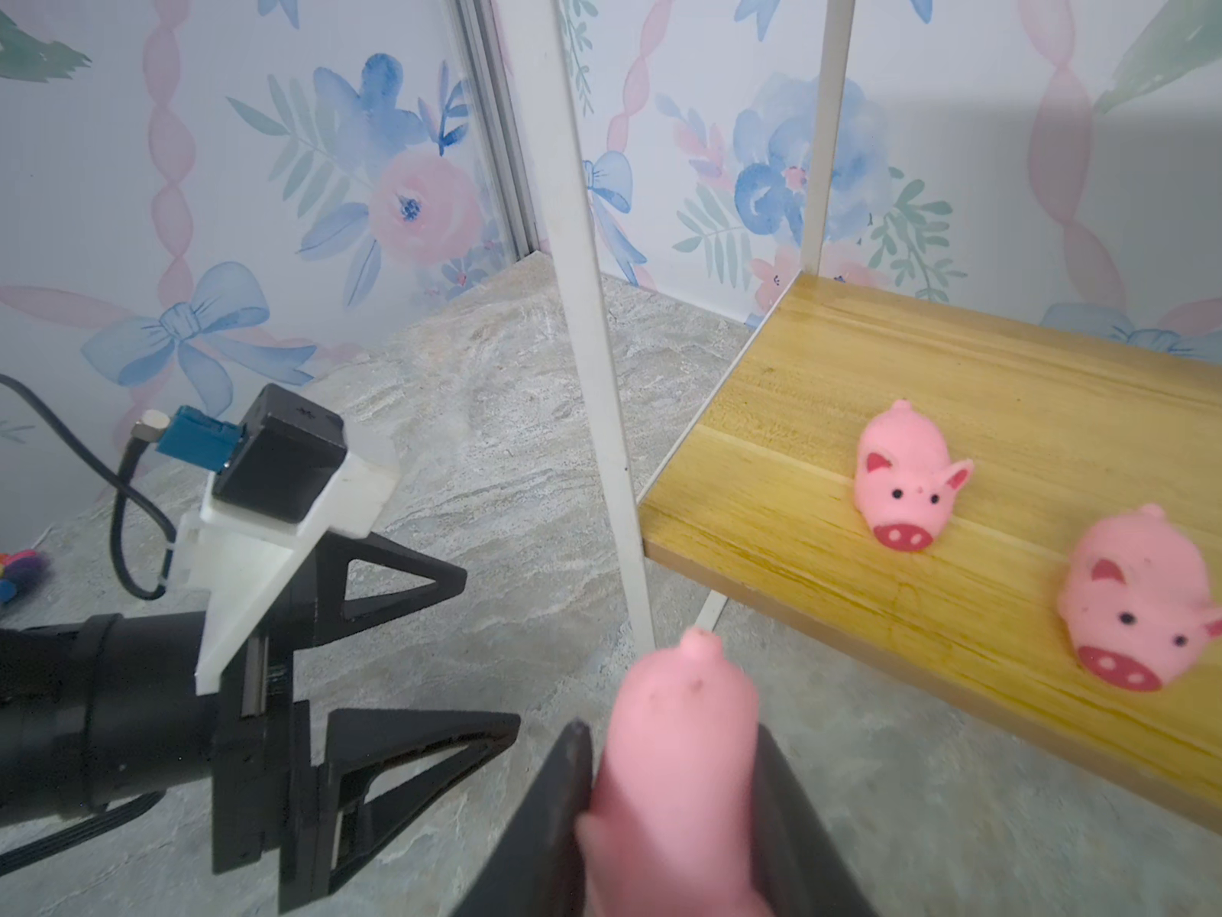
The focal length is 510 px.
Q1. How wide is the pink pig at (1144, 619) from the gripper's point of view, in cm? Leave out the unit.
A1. 4.1

